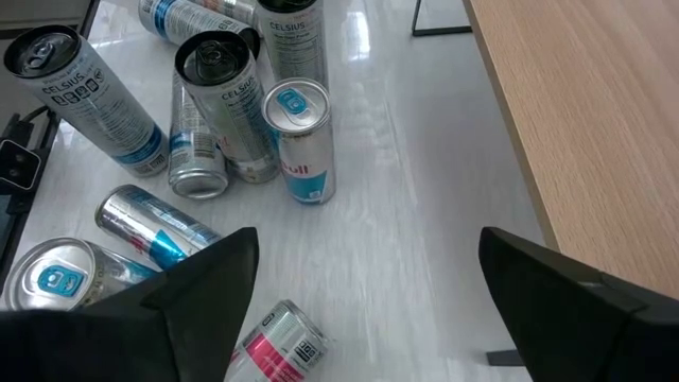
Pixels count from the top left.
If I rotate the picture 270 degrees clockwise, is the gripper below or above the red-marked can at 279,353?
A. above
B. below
A.
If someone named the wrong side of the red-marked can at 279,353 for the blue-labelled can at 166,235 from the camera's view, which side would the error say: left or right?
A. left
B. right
B.
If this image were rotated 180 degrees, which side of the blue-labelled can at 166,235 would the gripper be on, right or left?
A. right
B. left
B.
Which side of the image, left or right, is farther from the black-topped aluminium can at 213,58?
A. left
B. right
B.
